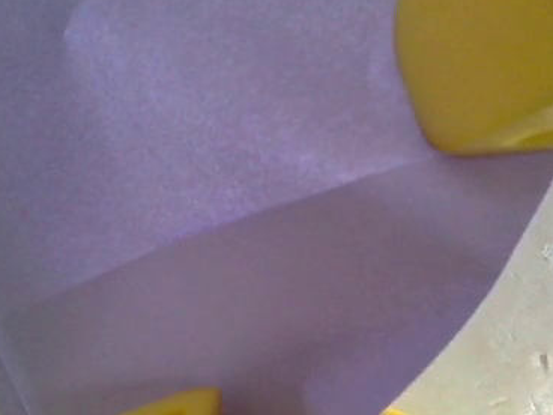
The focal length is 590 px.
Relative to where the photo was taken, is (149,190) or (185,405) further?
(149,190)

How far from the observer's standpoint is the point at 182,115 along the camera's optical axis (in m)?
0.115

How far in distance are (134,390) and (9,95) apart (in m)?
0.063

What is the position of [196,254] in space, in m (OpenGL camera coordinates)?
(-0.015, -0.009, -0.110)

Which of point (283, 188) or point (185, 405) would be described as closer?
point (185, 405)

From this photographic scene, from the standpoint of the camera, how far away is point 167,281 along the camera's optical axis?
0.360ft

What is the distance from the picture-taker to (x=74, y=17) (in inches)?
4.65

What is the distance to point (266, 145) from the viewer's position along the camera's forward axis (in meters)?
0.113

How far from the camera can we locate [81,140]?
0.375ft

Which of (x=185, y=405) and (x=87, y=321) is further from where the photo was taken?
(x=87, y=321)

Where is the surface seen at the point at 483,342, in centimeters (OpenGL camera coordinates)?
(3.8, -2.5, -11.1)

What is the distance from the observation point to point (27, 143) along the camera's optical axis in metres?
0.115

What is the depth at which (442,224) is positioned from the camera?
4.26 inches

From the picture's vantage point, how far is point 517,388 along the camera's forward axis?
10.9 centimetres

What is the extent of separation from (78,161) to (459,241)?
7.3 centimetres

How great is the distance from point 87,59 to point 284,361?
0.070 meters

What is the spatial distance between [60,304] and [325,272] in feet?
0.164

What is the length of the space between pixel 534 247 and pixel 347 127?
0.042 meters

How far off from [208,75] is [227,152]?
1.6cm

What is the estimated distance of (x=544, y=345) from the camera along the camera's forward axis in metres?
0.110

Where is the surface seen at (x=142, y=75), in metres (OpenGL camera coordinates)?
(-0.027, 0.026, -0.116)
